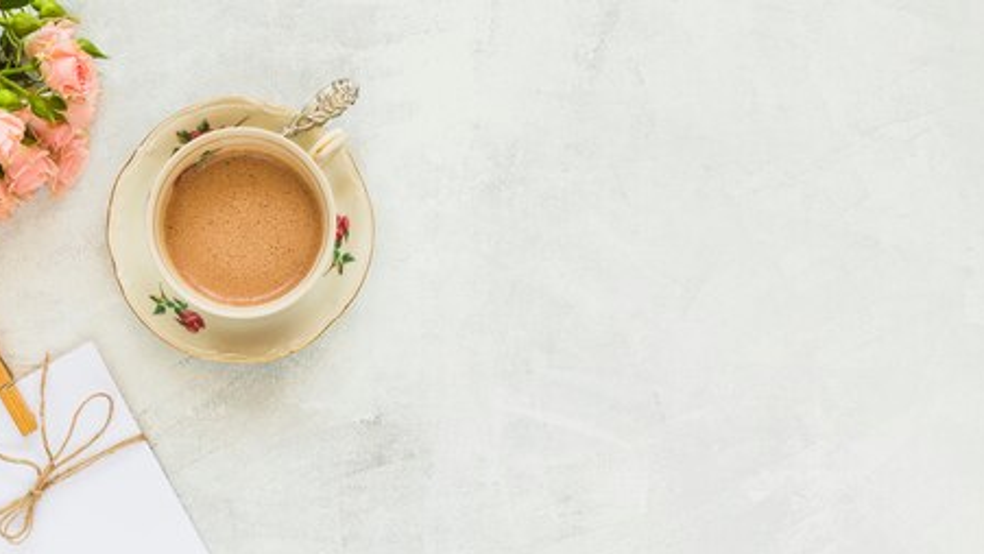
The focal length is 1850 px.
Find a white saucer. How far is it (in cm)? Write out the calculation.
Location: (212, 326)
Edges: (116, 179), (345, 310)
Apparent span = √((345 − 116)² + (310 − 179)²) = 264 px
Actual span ≈ 13.5 cm
Depth = focal length × actual span ÷ apparent span = 1850 × 13.5 ÷ 264 = 94.6 cm
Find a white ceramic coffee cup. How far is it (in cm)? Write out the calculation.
Location: (258, 147)
Edges: (173, 293), (330, 131)
Apparent span = √((330 − 173)² + (293 − 131)²) = 226 px
Actual span ≈ 11.1 cm
Depth = focal length × actual span ÷ apparent span = 1850 × 11.1 ÷ 226 = 90.9 cm
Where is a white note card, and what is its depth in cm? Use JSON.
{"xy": [81, 528], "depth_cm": 97.1}
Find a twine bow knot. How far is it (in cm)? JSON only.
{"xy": [53, 463], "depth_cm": 96.1}
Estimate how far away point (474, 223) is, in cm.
97.4
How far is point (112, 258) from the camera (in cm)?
94.3
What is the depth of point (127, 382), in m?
0.973
